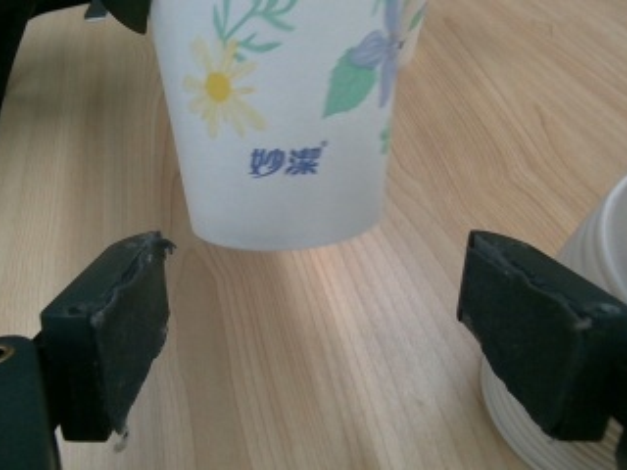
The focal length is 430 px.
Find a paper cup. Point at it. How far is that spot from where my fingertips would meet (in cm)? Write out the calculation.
Where the fingertips would meet: at (313, 259), depth ≈ 11.2 cm
Paper cup: at (279, 67), depth ≈ 9.0 cm
Ahead = object depth - fingertip depth = 9.0 - 11.2 = -2.2 cm
Right of the fingertips ≈ -0.9 cm
Down from the fingertips ≈ -4.2 cm
Straight-line distance = √(ahead² + right² + down²) = √((-2.2)² + (-0.9)² + (-4.2)²) = 4.8 cm
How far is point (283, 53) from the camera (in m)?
0.09
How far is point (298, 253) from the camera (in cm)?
21.7
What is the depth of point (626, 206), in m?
0.09
